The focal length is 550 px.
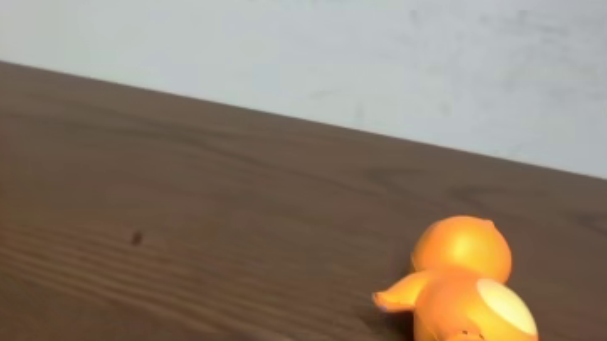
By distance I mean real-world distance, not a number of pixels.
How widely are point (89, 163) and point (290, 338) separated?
269 mm

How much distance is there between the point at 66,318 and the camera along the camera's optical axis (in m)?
0.327

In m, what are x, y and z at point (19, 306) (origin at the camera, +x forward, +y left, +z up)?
(0.330, 0.178, -0.085)

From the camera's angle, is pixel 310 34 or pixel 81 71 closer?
pixel 310 34

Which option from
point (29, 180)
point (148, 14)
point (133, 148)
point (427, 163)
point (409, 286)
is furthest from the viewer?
point (148, 14)

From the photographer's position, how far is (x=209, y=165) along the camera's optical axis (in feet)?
1.706

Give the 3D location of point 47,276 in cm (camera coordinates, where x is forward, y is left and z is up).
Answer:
(35.7, 17.2, -7.1)

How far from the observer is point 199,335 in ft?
1.079

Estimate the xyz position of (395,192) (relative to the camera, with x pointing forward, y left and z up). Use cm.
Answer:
(51.8, -8.6, -2.1)

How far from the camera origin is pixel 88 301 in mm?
341

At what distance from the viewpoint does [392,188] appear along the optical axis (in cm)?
52.4

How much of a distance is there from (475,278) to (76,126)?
16.91 inches

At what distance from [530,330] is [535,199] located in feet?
0.971

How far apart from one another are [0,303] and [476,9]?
490 mm

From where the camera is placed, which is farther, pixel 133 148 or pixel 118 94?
pixel 118 94

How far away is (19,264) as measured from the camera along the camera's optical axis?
0.363 metres

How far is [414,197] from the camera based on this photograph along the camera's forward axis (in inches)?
20.31

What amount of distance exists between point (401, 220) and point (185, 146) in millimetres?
226

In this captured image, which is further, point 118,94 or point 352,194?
point 118,94

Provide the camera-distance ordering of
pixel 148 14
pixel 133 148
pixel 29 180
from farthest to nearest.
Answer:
pixel 148 14
pixel 133 148
pixel 29 180

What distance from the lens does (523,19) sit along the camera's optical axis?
1.809 feet

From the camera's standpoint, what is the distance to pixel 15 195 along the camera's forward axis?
436 millimetres

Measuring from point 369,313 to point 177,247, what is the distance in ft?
0.487
